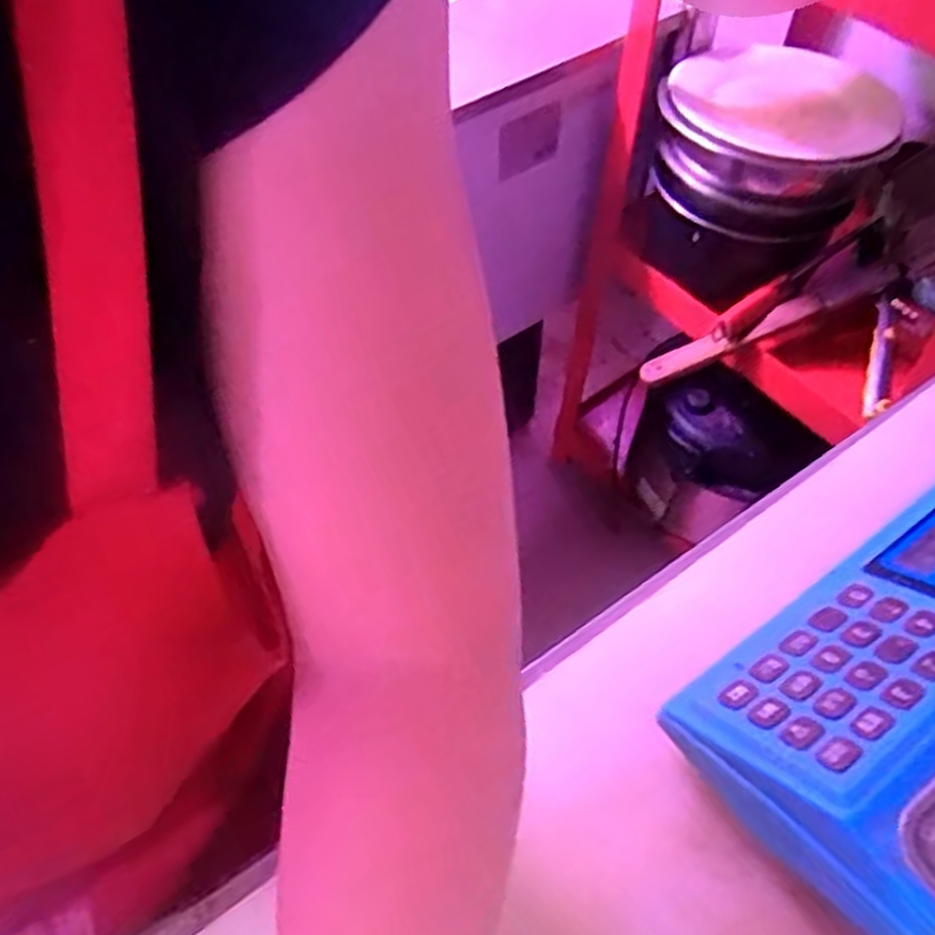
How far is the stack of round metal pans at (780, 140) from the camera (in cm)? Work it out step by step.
Endpoints: (658, 138), (902, 138)
Physical span ≈ 27.3 cm
Span in the image = 902 - 658 = 244 px
Focal length ≈ 840 px
Depth = focal length · physical span / span in the image = 840 · 27.3 / 244 = 94.0 cm
